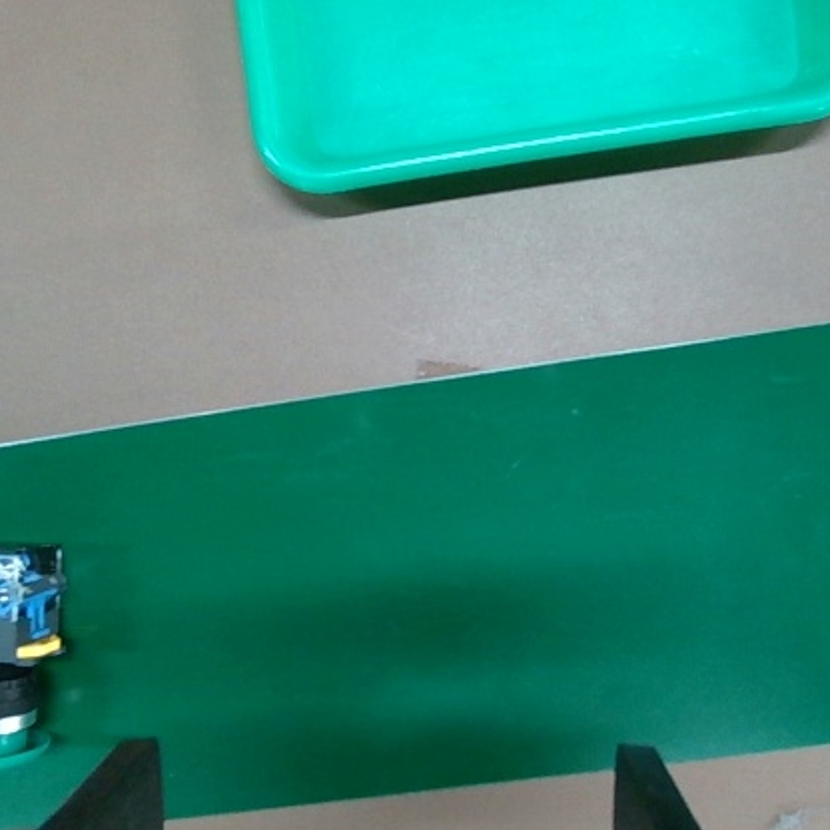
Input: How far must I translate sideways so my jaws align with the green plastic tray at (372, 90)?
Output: Just about 2.0 cm left.
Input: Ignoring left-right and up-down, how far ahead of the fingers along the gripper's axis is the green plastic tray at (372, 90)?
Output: Estimated 20.0 cm.
